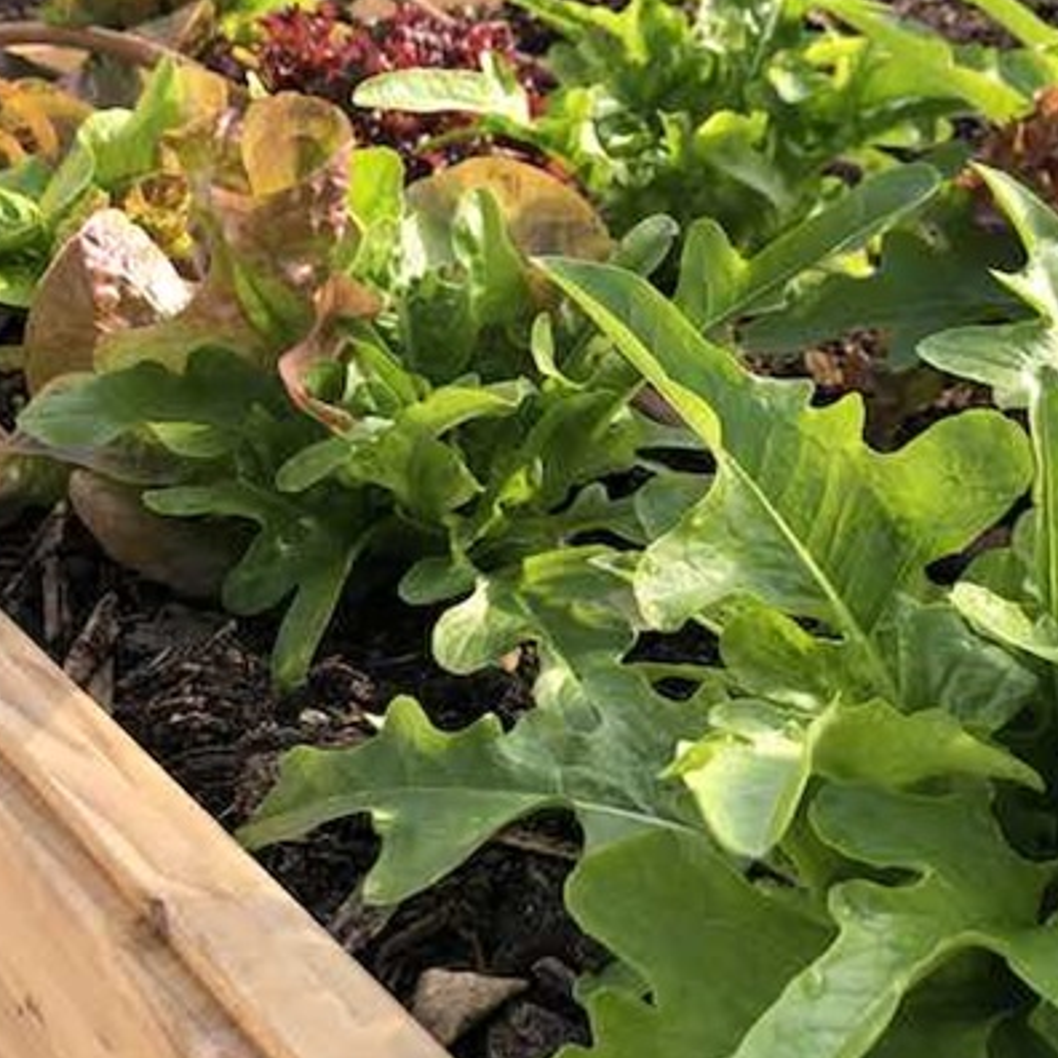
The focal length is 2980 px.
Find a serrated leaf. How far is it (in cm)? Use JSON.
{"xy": [797, 479], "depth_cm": 60.2}
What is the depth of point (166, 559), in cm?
79.1
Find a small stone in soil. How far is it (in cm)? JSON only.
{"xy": [458, 1000], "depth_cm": 64.1}
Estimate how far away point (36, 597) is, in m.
0.799
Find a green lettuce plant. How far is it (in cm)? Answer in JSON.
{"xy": [356, 375], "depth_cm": 74.8}
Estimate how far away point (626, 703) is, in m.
0.636
